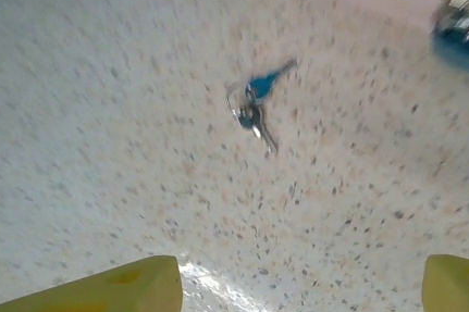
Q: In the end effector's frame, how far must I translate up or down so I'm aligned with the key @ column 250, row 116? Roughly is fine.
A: 1 inch down
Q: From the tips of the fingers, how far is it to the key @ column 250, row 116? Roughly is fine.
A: 5 inches
